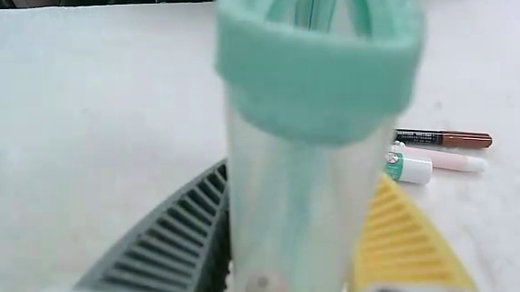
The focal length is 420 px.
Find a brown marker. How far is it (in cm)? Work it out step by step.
Pixel: (444, 140)
Edges: (396, 136), (491, 141)
Span in the image = √((491 - 396)² + (141 - 136)²) = 95 px
Real span ≈ 6.9 cm
Depth = focal length × real span / span in the image = 420 × 6.9 / 95 = 30.5 cm
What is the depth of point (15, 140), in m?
0.32
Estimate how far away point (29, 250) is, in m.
0.26
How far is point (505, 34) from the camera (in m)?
0.44
